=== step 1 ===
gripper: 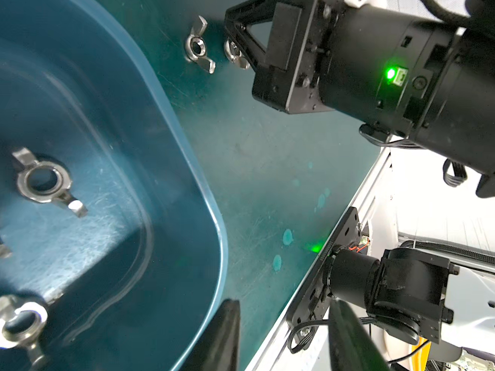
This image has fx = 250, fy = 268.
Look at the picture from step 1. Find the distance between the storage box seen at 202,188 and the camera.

12.9 centimetres.

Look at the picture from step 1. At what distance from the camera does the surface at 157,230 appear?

It's roughly 17.1 centimetres from the lens.

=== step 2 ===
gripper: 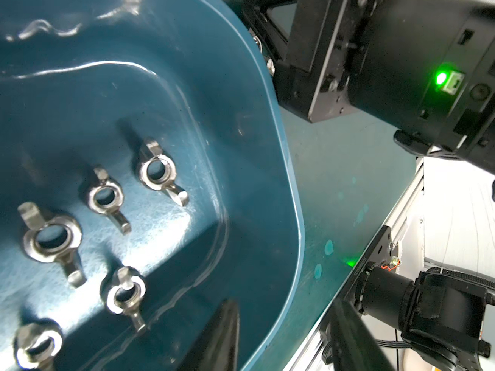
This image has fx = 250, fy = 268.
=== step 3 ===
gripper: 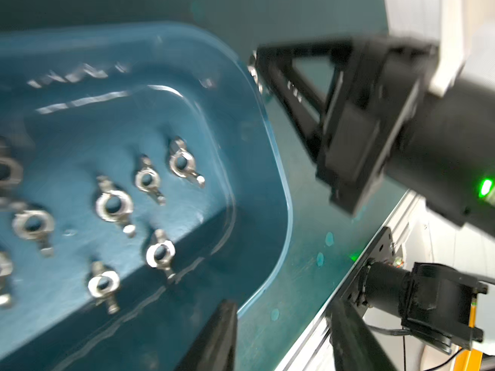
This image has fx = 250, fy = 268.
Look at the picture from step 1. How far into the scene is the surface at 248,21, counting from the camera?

Somewhere near 16.3 centimetres.

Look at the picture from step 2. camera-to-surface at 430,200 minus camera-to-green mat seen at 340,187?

by 22.1 centimetres

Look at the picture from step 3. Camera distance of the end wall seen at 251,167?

I'd say 20.2 centimetres.

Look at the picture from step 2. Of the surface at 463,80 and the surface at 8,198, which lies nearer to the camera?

It looks like the surface at 463,80 is nearer.

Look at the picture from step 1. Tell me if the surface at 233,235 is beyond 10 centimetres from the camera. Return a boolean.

true

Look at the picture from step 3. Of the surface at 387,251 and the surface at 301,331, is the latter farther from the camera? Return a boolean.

false

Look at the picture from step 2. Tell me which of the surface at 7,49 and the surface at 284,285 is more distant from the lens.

The surface at 284,285, it's more distant.

